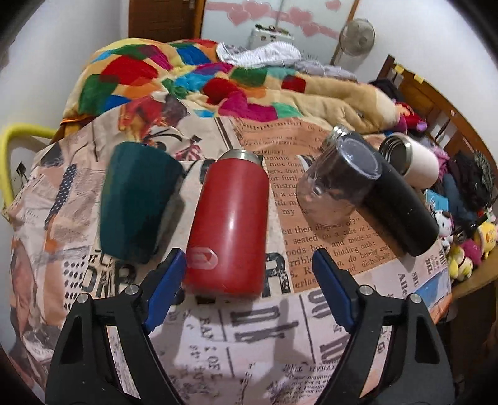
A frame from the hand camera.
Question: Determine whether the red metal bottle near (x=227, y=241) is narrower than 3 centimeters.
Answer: No.

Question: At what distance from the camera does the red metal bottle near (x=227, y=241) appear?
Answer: 4.8 inches.

